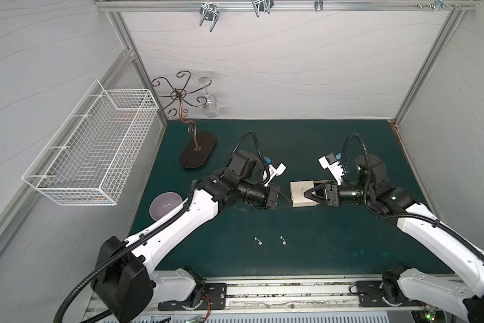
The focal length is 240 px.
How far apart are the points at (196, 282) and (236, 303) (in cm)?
17.8
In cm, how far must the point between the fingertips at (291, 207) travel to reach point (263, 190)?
11.1
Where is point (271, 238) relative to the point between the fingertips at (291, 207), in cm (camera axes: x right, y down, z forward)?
-6.0, 14.8, 14.9
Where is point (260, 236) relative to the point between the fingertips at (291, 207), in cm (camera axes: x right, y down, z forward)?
-9.8, 14.3, 15.0
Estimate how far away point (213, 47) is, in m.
0.964
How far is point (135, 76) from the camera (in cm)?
101.3
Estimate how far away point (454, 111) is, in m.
0.899
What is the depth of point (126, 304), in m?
0.396
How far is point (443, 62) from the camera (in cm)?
96.3
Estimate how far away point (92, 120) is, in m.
0.723
